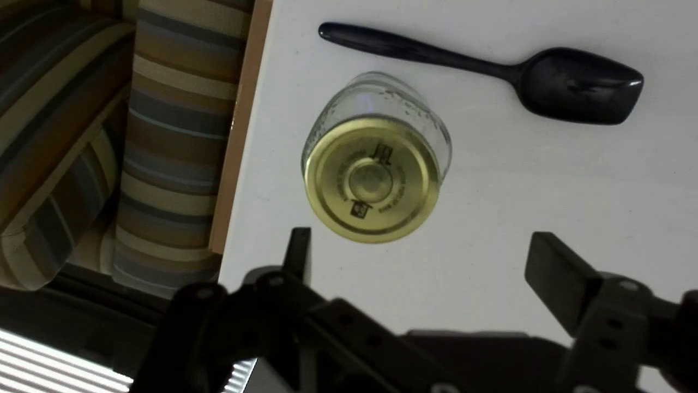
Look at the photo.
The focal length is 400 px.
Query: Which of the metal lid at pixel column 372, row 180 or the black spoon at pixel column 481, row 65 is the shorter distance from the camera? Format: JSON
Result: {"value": "metal lid"}
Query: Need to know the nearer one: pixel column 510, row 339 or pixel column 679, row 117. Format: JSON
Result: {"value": "pixel column 510, row 339"}
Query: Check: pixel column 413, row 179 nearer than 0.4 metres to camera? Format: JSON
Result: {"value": true}
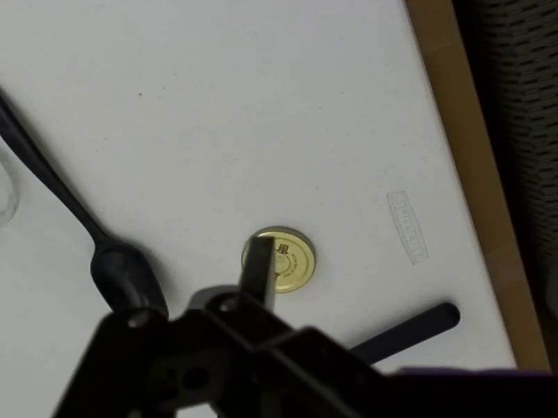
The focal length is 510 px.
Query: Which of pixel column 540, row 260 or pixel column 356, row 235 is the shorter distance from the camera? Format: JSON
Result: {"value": "pixel column 356, row 235"}
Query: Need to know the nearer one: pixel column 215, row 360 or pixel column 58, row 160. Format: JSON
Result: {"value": "pixel column 215, row 360"}
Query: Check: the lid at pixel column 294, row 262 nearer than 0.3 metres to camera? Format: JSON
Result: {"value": false}
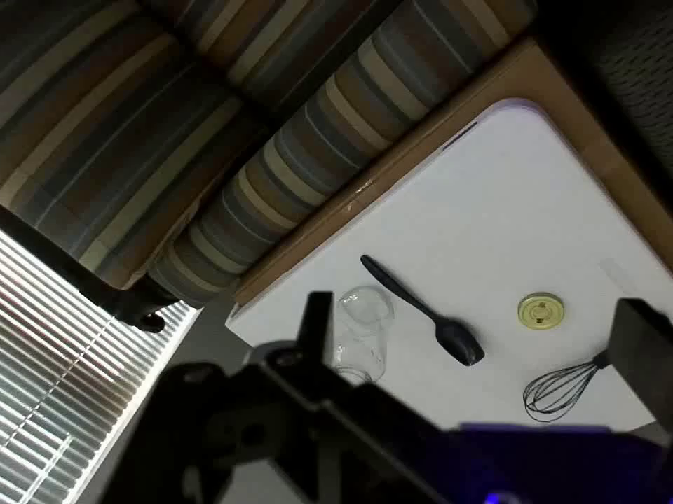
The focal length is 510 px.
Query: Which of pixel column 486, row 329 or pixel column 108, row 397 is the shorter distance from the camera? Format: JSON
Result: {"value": "pixel column 486, row 329"}
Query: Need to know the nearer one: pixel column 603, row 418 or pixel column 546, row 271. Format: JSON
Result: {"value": "pixel column 546, row 271"}
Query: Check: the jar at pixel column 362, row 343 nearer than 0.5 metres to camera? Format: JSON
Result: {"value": false}
